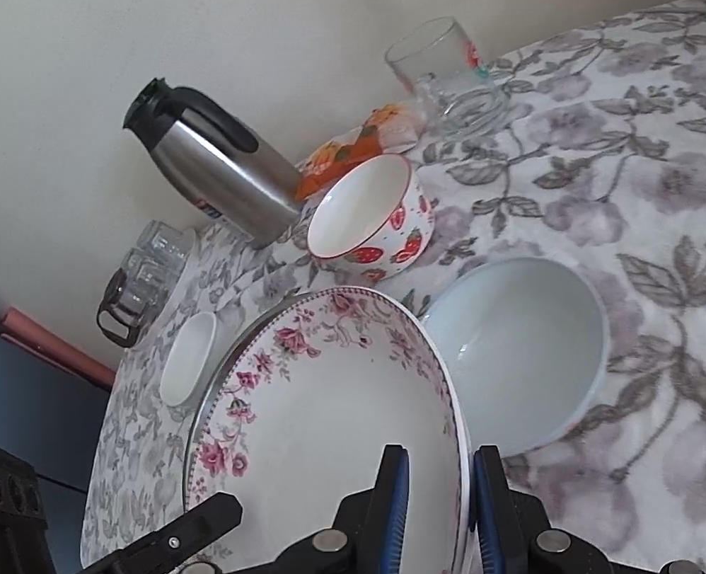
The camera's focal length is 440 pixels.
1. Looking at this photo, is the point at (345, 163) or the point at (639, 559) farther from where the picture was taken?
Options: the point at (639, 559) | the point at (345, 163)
the point at (345, 163)
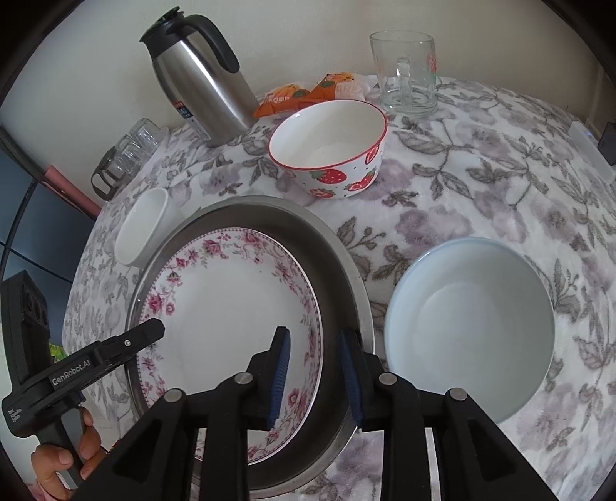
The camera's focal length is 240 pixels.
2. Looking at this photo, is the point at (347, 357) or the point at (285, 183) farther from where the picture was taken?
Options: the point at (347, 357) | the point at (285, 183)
the point at (285, 183)
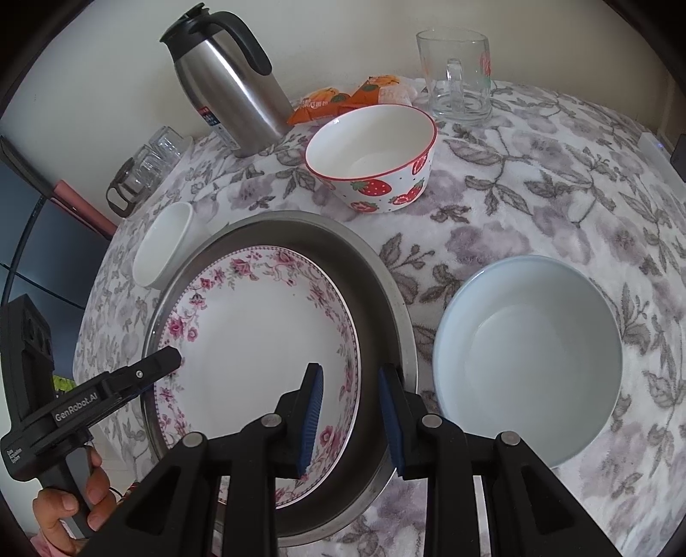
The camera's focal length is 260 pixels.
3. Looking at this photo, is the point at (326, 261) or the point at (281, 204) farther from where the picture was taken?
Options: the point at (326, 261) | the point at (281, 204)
the point at (281, 204)
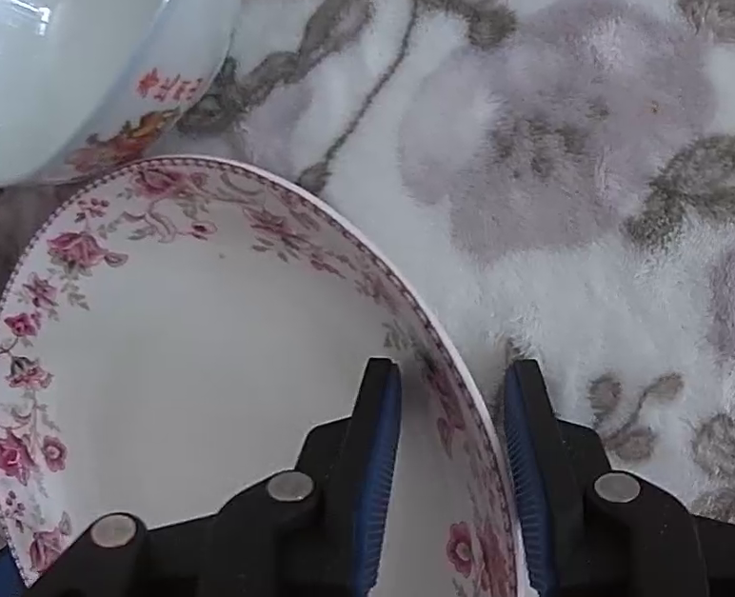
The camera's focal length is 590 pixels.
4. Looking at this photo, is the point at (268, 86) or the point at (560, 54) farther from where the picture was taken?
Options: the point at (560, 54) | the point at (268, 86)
the point at (268, 86)
